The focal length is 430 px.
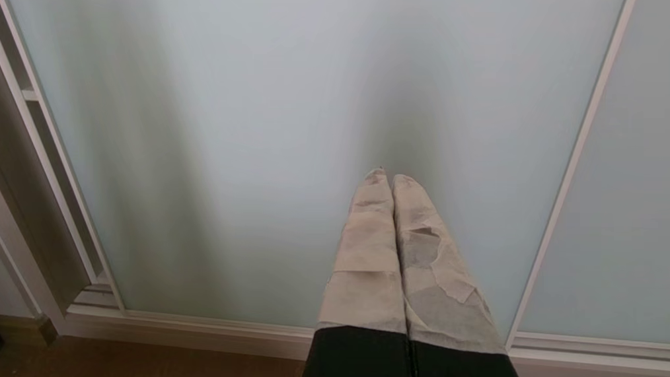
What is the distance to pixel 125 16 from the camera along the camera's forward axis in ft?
1.90

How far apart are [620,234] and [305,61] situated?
0.56 m

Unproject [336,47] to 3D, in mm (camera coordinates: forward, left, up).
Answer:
(565, -2, 184)

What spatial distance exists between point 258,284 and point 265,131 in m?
0.34

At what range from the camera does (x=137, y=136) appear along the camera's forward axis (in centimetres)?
67.9

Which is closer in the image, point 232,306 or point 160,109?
point 160,109

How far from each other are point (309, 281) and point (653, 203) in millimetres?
587

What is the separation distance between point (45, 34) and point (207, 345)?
2.192ft

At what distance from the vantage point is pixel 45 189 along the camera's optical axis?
87.9cm

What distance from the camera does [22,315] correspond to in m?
0.94

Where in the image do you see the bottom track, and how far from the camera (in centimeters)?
[203, 329], 92.1 centimeters

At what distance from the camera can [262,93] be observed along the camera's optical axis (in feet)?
2.01

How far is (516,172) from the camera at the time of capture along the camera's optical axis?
2.070 feet

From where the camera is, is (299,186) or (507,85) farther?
(299,186)

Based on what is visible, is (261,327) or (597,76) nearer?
(597,76)

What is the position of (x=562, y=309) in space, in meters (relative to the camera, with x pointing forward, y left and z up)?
(0.776, -0.430, -0.230)

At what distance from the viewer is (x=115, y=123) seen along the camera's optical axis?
2.202 feet

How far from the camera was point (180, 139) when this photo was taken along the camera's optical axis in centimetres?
67.2
